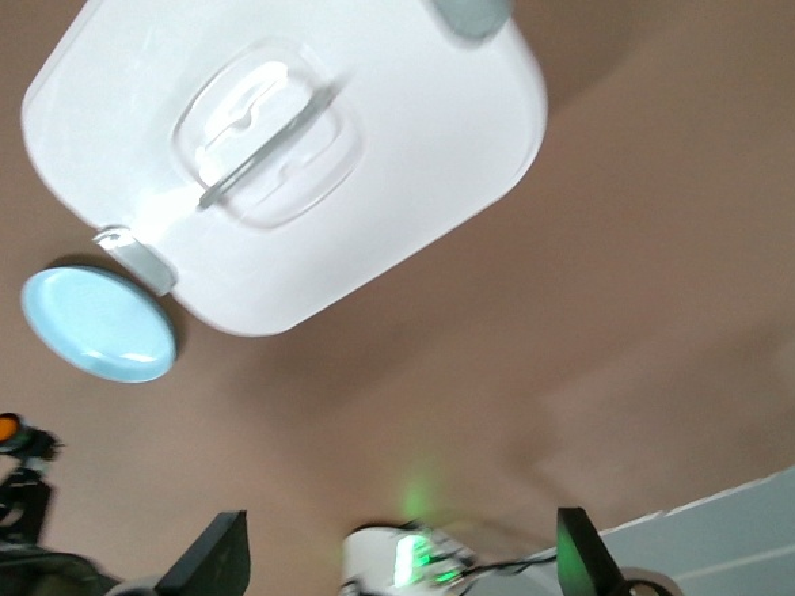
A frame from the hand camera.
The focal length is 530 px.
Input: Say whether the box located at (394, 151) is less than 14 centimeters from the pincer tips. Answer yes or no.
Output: No
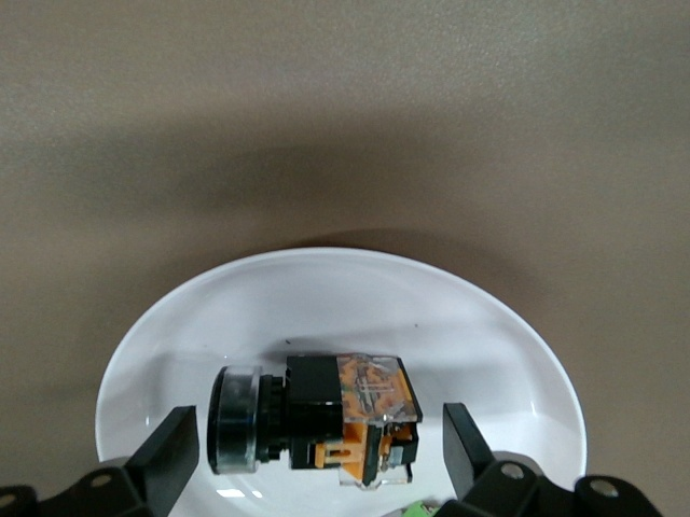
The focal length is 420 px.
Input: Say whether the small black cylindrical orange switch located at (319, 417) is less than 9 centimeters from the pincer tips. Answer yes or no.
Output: Yes
